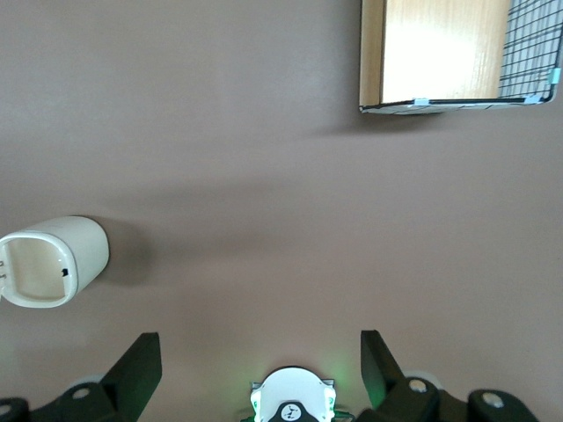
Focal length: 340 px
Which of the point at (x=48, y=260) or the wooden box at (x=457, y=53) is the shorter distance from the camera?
The wooden box
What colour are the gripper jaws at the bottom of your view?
The gripper jaws are black.
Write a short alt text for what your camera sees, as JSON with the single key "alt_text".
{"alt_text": "View past a gripper's jaws of a plain surface with a rounded container at the left and part of a wire-mesh and wood-look object at the top right."}
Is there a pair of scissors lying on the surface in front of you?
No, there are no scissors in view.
